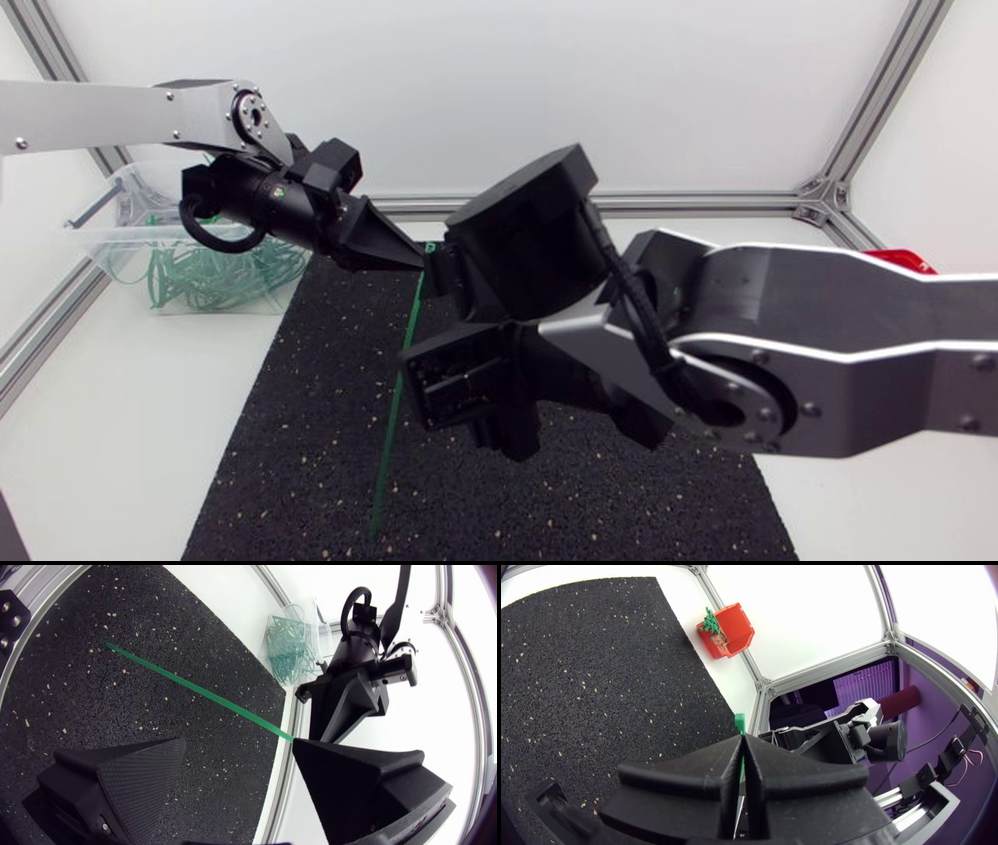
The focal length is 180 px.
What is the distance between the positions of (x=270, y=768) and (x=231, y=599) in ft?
1.515

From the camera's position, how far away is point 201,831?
0.260 meters

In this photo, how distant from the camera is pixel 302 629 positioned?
1.335ft

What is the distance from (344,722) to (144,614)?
0.298m

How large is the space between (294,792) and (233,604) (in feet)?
1.963

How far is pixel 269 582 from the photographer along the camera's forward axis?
0.564 meters

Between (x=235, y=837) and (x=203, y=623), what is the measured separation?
1.574ft

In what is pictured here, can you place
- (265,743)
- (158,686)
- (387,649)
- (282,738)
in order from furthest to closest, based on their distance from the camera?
(282,738) > (265,743) > (158,686) > (387,649)

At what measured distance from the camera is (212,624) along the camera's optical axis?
13.10 inches

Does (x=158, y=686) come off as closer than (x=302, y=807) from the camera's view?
Yes

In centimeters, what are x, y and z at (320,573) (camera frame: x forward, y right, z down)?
(49.0, 29.3, -45.2)

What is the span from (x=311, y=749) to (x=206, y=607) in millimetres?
336

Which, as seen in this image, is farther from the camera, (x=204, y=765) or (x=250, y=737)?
(x=250, y=737)

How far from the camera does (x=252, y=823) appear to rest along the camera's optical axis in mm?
381

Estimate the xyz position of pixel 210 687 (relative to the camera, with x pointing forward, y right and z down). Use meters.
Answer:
(0.319, -0.057, -0.016)

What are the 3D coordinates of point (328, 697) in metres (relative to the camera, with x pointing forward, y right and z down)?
(0.147, 0.079, 0.001)

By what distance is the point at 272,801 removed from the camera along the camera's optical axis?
488mm

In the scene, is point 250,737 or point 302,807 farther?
point 302,807

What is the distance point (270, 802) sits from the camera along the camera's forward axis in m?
0.476

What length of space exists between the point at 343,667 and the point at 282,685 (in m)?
0.387

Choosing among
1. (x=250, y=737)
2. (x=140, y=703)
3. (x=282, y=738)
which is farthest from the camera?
(x=282, y=738)

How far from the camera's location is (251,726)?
1.335 ft

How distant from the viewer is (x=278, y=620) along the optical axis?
0.510 m
